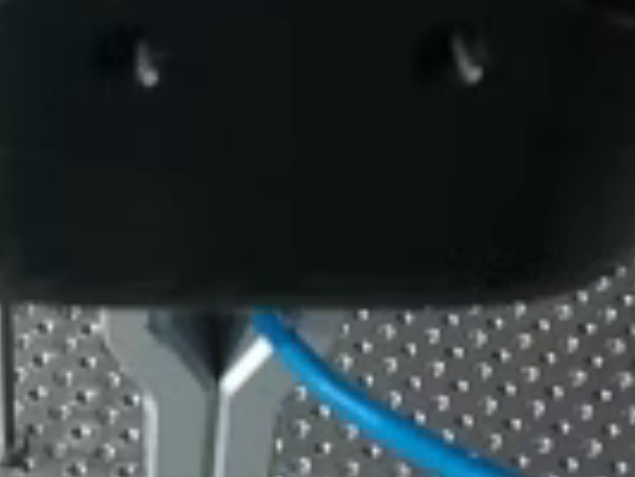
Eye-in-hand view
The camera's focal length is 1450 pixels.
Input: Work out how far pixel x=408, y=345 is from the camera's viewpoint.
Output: 65.2 centimetres
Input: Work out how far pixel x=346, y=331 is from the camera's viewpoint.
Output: 65.3 centimetres
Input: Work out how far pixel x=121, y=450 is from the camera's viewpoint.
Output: 58.2 centimetres
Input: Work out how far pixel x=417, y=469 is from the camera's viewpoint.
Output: 59.8 centimetres
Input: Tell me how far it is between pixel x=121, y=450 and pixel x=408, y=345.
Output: 14.3 centimetres
